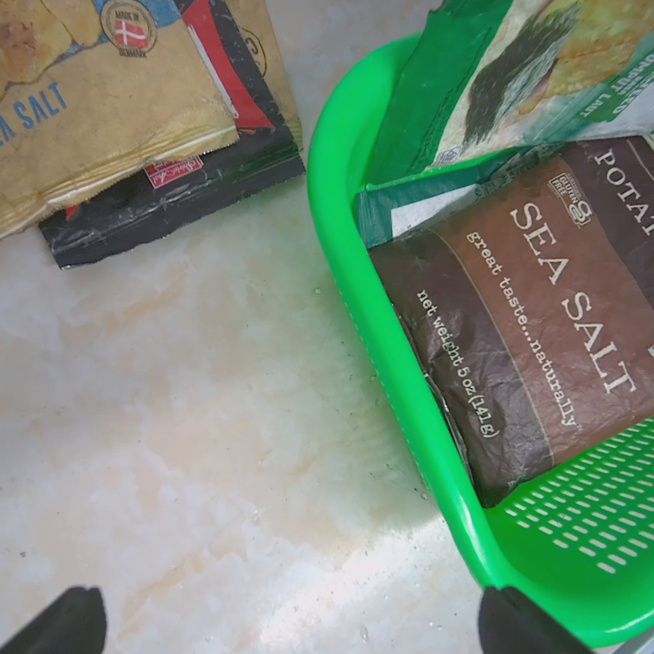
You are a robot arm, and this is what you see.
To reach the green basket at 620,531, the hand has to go right.
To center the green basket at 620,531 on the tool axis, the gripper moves 0.18 m to the right and 0.08 m down.
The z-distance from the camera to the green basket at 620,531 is 0.21 m.
